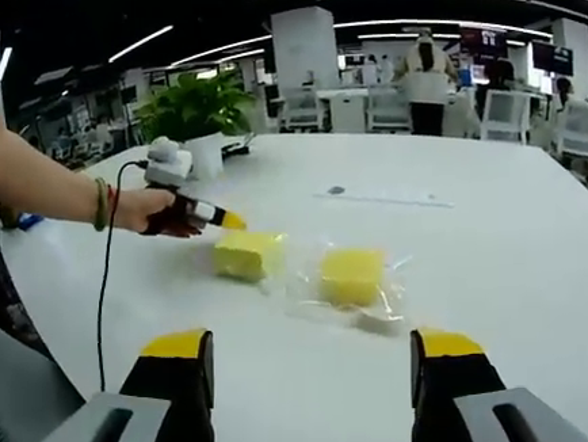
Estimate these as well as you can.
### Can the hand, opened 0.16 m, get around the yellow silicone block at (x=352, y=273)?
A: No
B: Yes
B: Yes

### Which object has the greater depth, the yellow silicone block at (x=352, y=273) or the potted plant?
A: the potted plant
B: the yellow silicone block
A: the potted plant

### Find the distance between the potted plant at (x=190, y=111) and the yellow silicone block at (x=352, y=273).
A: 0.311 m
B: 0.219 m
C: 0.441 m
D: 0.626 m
D: 0.626 m

